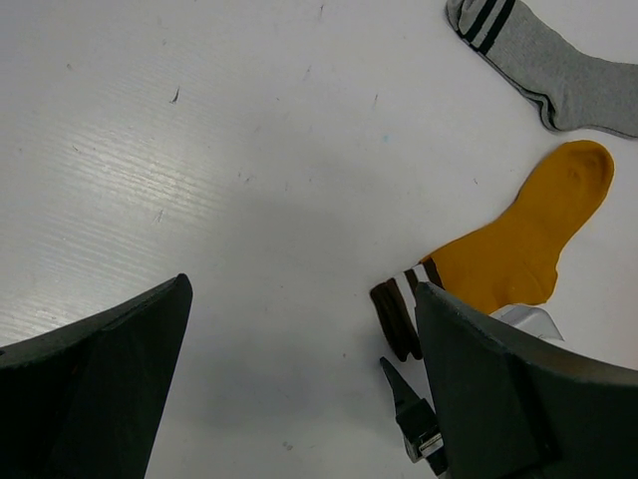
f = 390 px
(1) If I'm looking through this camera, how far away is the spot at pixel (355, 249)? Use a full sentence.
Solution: The spot at pixel (355, 249) is at a depth of 332 millimeters.
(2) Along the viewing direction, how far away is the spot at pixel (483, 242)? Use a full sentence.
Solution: In camera coordinates, the spot at pixel (483, 242) has a depth of 376 millimeters.
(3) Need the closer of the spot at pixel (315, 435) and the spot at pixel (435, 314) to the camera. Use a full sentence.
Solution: Out of the spot at pixel (315, 435) and the spot at pixel (435, 314), closest to the camera is the spot at pixel (435, 314).
